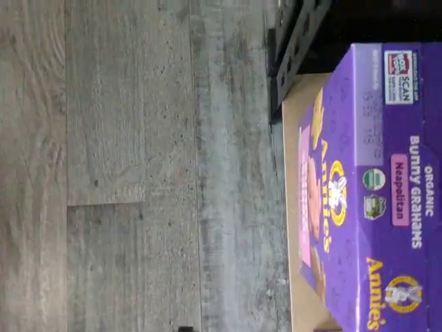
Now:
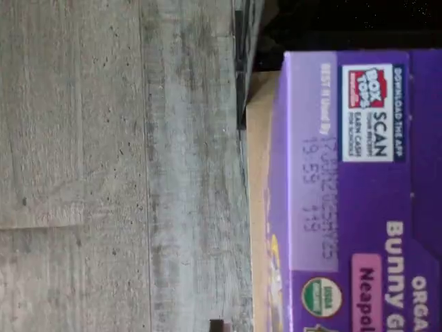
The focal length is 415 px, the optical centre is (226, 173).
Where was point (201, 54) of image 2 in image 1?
[239, 63]
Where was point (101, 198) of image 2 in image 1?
[159, 180]
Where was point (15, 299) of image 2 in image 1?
[87, 263]
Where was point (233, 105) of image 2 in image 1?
[265, 104]
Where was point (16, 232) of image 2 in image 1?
[89, 207]
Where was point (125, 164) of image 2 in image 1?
[178, 152]
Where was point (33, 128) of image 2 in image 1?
[103, 123]
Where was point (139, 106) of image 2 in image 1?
[189, 105]
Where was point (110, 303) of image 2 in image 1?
[166, 265]
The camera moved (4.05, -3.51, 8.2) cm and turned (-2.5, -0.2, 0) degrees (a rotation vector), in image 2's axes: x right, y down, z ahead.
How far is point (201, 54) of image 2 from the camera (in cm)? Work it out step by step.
Match in image 1: (239, 63)
Lens distortion: small
Without the rotation = (239, 63) rotated by (2.5, 0.2, 0) degrees = (241, 43)
Parallax in x = 241 - 201 = 40 px
Pixels from centre = 241 - 226 = 15 px
Depth = (focal length × move right - pixels from centre × move ahead) / parallax = (415 × 4.05 - 15 × 8.2) / 40 = (1680.75 - 123) / 40 = 1557.75 / 40 = 38.9 cm
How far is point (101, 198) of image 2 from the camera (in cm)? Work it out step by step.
Match in image 1: (159, 180)
Lens distortion: small
Without the rotation = (159, 180) rotated by (2.5, 0.2, 0) degrees = (160, 162)
Parallax in x = 160 - 101 = 59 px
Pixels from centre = 160 - 226 = -66 px
Depth = (focal length × move right - pixels from centre × move ahead) / parallax = (415 × 4.05 - (-66) × 8.2) / 59 = (1680.75 - (-541.2)) / 59 = 2221.95 / 59 = 37.7 cm
